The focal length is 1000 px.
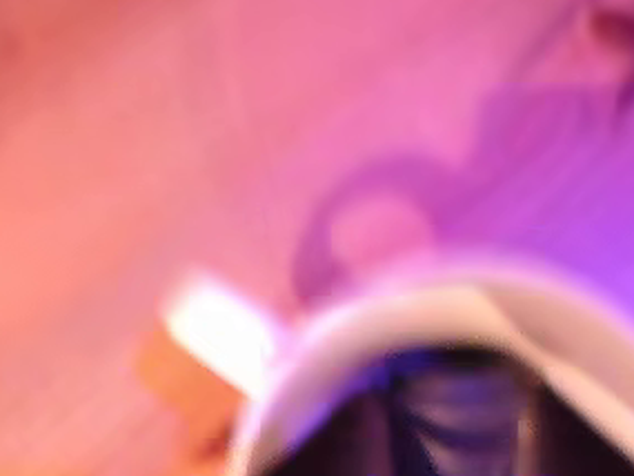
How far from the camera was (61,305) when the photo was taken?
0.260 meters

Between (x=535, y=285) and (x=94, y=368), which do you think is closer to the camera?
(x=535, y=285)

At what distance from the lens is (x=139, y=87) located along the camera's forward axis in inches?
10.61

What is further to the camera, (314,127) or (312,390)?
(314,127)

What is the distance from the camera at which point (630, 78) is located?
0.261 metres

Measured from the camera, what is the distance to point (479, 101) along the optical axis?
0.262m

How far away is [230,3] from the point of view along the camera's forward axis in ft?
0.894

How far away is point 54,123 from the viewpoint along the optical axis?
0.882ft

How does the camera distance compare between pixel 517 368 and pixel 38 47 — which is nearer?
pixel 517 368

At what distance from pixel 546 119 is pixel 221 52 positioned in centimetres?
8.8

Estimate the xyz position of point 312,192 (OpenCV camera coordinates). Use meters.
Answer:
(-0.001, -0.012, 0.261)

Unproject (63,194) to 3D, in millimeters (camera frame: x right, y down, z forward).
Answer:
(-65, -11, 265)

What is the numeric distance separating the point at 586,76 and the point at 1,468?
0.177 metres

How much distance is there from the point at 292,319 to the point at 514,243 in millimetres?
60

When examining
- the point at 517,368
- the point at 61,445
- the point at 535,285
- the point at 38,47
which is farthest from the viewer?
the point at 38,47

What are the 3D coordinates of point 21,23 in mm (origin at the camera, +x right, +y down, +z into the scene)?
(-78, -58, 275)

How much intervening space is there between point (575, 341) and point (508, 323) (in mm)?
15

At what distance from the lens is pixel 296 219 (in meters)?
0.260

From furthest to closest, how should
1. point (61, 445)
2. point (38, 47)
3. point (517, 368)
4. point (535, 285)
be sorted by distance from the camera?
1. point (38, 47)
2. point (61, 445)
3. point (517, 368)
4. point (535, 285)

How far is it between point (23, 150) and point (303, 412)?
0.121m

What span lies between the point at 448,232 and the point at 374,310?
8.5 cm

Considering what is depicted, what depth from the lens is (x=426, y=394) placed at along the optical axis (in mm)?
212

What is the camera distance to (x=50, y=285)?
0.856ft
